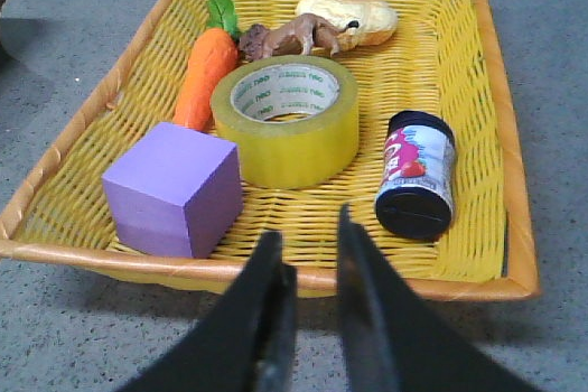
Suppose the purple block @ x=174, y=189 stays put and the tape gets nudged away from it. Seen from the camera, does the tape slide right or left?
right
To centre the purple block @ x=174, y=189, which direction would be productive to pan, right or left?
left
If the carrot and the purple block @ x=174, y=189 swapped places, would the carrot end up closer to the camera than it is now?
yes
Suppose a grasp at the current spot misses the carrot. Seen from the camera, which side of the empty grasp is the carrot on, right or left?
left
